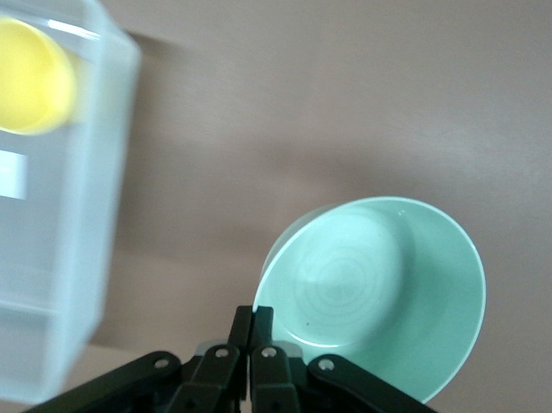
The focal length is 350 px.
The bowl seen at column 389, row 285 appears at a camera distance of 21.5 cm.
Between the bowl seen at column 389, row 285 and the cup seen at column 22, row 75, the distance is 32.5 cm.
In the real scene, point column 308, row 244 and point column 505, row 360 are separated by 37.3 cm, point to point.
From the camera's viewpoint, the closer of point column 505, row 360 and the cup seen at column 22, row 75 is the cup seen at column 22, row 75.
Measured from the camera, point column 308, row 244 is 21.2 cm away.
